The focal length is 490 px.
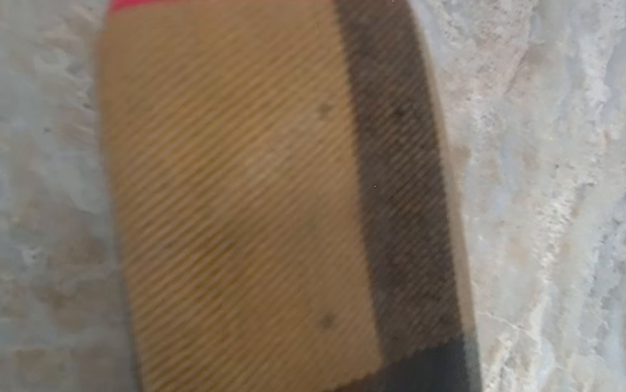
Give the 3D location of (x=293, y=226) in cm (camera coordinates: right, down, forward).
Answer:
(-0.3, 0.4, 7.6)

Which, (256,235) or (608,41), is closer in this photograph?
(256,235)

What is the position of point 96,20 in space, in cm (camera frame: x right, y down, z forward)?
(-4.5, -3.4, 10.1)

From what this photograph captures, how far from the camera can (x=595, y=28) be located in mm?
168

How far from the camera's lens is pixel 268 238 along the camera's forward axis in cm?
7.5

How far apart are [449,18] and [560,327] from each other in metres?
0.10

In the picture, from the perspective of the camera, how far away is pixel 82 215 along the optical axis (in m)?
0.10

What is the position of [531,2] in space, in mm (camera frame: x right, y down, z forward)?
(69, -58, 155)

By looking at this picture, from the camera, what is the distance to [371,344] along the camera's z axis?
0.08 metres

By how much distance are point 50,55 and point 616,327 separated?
0.18m

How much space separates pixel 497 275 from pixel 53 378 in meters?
0.12

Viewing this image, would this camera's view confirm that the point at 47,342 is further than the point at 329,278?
Yes

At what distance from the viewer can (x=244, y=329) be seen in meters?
0.07

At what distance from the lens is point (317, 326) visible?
76 millimetres

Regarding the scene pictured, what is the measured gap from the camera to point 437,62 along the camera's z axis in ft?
0.46

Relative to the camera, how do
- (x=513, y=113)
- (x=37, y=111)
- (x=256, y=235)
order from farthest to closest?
(x=513, y=113) > (x=37, y=111) > (x=256, y=235)

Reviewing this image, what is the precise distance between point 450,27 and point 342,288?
0.307ft

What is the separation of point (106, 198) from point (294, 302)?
5.0cm

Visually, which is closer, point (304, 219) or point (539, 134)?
point (304, 219)

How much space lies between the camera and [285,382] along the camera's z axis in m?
0.07

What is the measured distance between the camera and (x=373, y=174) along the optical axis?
0.08 m

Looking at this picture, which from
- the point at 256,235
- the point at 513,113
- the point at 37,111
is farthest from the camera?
the point at 513,113

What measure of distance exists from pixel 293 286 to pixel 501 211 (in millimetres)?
94
